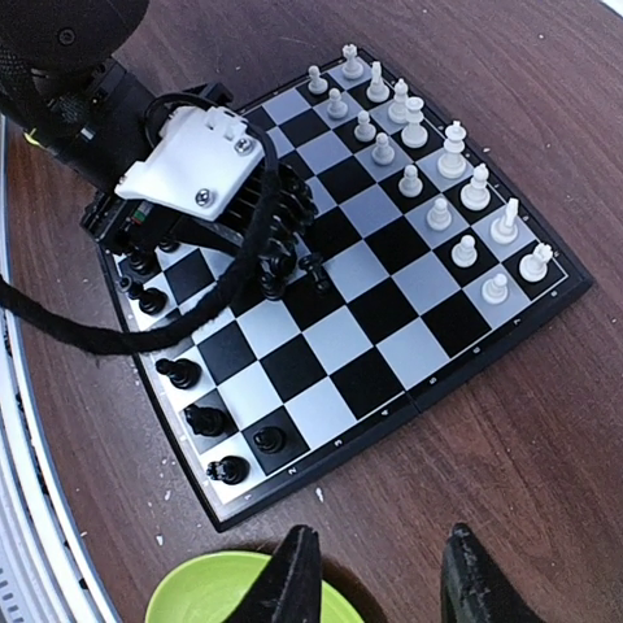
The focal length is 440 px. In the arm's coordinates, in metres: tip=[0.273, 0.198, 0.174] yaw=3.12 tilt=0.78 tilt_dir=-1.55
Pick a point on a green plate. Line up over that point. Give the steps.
Green plate: at (203, 589)
Spot straight below the gripper: (390, 500)
Gap right in the image ≈ -0.117 m
Gap up in the image ≈ -0.065 m
Image right, in the arm's axes = (cos(yaw), sin(yaw)) = (cos(3.12), sin(3.12)) = (-1.000, 0.022)
Image up, in the arm's axes = (-sin(yaw), cos(yaw)) = (-0.022, -1.000)
Move = gap right · image right + gap up · image up = -0.117 · (-1.000, 0.022) + (-0.065) · (-0.022, -1.000) = (0.118, 0.062) m
Goal = tip + move = (0.273, 0.198) + (0.118, 0.062) = (0.391, 0.260) m
Distance to move = √(0.118² + 0.062²) = 0.133 m
Lined up before the move (within 0.02 m)? 0.133 ≥ 0.02, so no
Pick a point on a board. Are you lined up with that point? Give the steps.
Board: at (335, 369)
Spot straight below the gripper: (390, 500)
Gap right in the image ≈ -0.031 m
Gap up in the image ≈ 0.077 m
Image right, in the arm's axes = (cos(yaw), sin(yaw)) = (cos(3.12), sin(3.12)) = (-1.000, 0.022)
Image up, in the arm's axes = (-sin(yaw), cos(yaw)) = (-0.022, -1.000)
Move = gap right · image right + gap up · image up = -0.031 · (-1.000, 0.022) + 0.077 · (-0.022, -1.000) = (0.029, -0.078) m
Goal = tip + move = (0.273, 0.198) + (0.029, -0.078) = (0.302, 0.120) m
Distance to move = √(0.029² + (-0.078)²) = 0.083 m
Lined up (within 0.02 m)? 0.083 ≥ 0.02, so no
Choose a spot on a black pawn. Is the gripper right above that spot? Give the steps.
Black pawn: at (182, 373)
Spot straight below the gripper: (390, 500)
Gap right in the image ≈ -0.126 m
Gap up in the image ≈ 0.073 m
Image right, in the arm's axes = (cos(yaw), sin(yaw)) = (cos(3.12), sin(3.12)) = (-1.000, 0.022)
Image up, in the arm's axes = (-sin(yaw), cos(yaw)) = (-0.022, -1.000)
Move = gap right · image right + gap up · image up = -0.126 · (-1.000, 0.022) + 0.073 · (-0.022, -1.000) = (0.124, -0.076) m
Goal = tip + move = (0.273, 0.198) + (0.124, -0.076) = (0.397, 0.122) m
Distance to move = √(0.124² + (-0.076)²) = 0.145 m
Lined up (within 0.02 m)? 0.145 ≥ 0.02, so no
